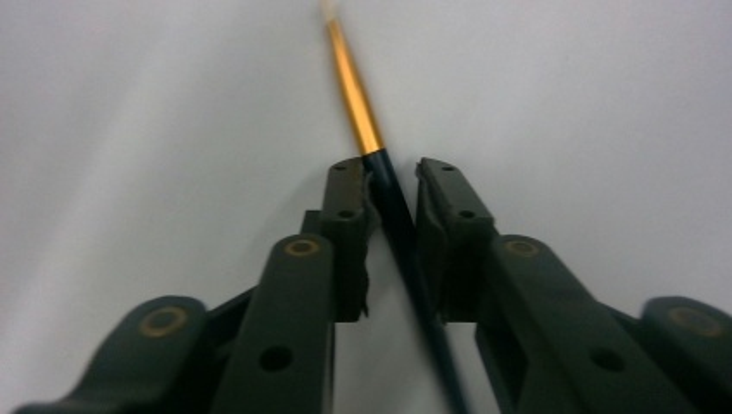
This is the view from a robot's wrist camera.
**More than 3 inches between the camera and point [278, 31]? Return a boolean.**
true

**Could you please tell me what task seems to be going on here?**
Picking up a paintbrush

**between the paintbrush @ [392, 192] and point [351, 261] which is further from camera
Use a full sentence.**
Seen from the camera, of the paintbrush @ [392, 192] and point [351, 261] the further one is the paintbrush @ [392, 192].

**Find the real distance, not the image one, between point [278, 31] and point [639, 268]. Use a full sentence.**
The straight-line distance between point [278, 31] and point [639, 268] is 5.0 inches.

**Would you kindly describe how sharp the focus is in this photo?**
Soft and somewhat blurry

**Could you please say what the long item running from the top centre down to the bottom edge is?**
A thin paintbrush

